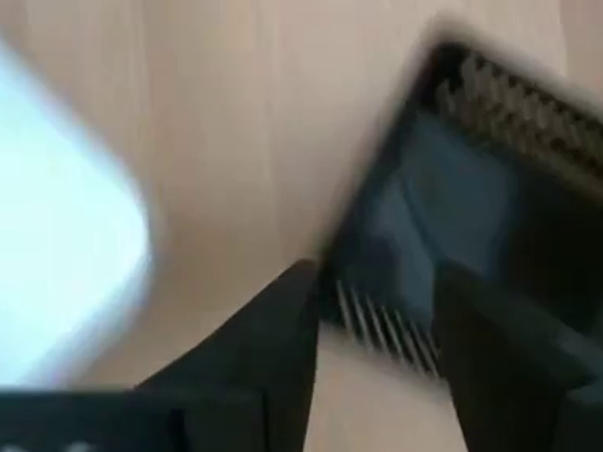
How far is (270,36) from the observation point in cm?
22.7

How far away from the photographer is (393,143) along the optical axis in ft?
0.75

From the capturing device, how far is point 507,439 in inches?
2.90

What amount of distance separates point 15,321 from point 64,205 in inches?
1.99

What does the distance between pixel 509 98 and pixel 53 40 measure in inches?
7.91

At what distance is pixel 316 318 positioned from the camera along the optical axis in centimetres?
10.1

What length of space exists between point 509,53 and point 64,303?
0.23 metres

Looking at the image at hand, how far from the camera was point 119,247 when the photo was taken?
0.22 meters

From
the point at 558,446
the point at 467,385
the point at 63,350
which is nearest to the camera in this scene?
the point at 558,446

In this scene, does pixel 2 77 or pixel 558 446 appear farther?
pixel 2 77

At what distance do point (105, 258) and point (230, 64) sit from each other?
0.321ft

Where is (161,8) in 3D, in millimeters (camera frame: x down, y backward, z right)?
(-94, -224, -60)

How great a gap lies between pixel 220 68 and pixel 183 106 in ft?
0.08

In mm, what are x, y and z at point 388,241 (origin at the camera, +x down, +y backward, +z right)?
(7, -228, 39)

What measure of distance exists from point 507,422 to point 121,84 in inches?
7.98

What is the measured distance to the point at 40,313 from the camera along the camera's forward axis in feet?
0.71

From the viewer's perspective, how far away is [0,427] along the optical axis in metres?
0.04

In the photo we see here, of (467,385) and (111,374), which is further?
(111,374)

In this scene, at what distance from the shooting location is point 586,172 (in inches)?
9.21

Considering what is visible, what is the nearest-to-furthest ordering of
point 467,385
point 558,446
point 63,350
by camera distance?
point 558,446 → point 467,385 → point 63,350

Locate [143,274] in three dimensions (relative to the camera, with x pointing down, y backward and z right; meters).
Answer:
(0.020, -0.221, -0.066)

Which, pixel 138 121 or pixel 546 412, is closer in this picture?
pixel 546 412

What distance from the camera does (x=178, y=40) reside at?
0.734 ft
